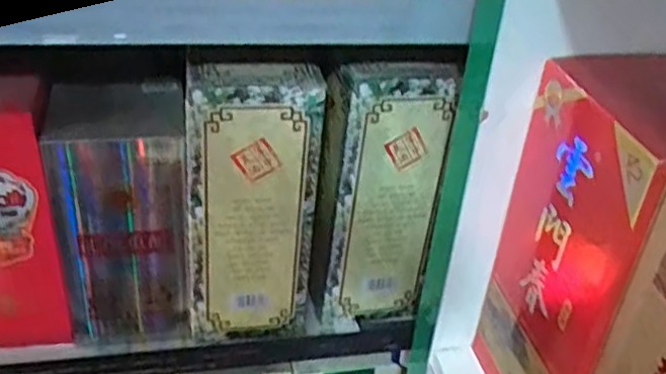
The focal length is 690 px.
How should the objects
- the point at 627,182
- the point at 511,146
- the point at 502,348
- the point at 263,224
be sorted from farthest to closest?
the point at 263,224
the point at 502,348
the point at 511,146
the point at 627,182

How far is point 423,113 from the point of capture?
1.989ft

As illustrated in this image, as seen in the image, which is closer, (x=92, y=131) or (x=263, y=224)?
(x=92, y=131)

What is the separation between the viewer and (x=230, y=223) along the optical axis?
2.015ft

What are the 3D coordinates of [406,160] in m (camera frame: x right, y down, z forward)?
(0.067, -0.024, 0.629)

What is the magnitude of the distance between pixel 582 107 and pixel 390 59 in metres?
0.21

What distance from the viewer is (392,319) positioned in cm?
73.3

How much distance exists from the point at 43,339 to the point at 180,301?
5.54 inches

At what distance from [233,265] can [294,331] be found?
0.343ft

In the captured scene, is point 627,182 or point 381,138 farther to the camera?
point 381,138

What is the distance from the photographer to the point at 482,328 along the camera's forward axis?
60.2 centimetres

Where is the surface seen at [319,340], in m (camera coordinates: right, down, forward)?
(-0.014, 0.156, 0.704)

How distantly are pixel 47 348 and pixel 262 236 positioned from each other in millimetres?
241

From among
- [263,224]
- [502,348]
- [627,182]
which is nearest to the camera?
[627,182]

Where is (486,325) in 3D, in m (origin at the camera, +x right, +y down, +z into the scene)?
(0.131, 0.119, 0.593)

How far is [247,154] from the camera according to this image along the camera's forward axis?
1.896 ft

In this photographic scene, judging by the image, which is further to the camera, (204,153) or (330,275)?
(330,275)

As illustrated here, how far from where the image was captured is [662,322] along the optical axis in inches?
15.04

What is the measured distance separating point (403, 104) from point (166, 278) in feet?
0.88

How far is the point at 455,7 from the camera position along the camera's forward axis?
0.64 metres

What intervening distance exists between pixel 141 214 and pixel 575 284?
361mm

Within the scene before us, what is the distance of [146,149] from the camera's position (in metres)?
0.57

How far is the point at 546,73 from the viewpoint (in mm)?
467
